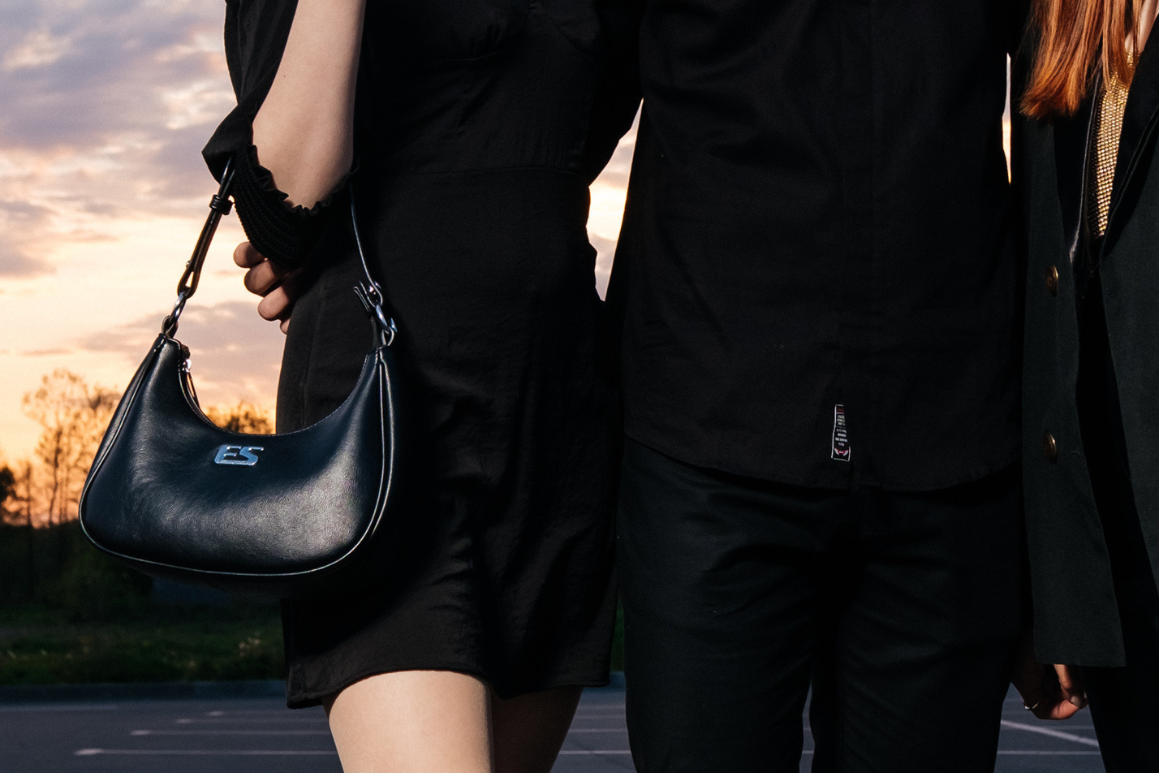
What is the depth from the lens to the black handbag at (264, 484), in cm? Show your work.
Edge pixels: (358, 228), (215, 581)
Actual span across the line of sight ≈ 29.4 cm
Span in pixels = √((358 − 215)² + (581 − 228)²) = 381 px
Focal length ≈ 3030 px
Depth = focal length × actual span ÷ span in pixels = 3030 × 29.4 ÷ 381 = 233.8 cm
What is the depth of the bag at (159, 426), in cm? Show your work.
Edge pixels: (354, 227), (227, 582)
Actual span across the line of sight ≈ 29.2 cm
Span in pixels = √((354 − 227)² + (582 − 227)²) = 377 px
Depth = focal length × actual span ÷ span in pixels = 3030 × 29.2 ÷ 377 = 234.7 cm
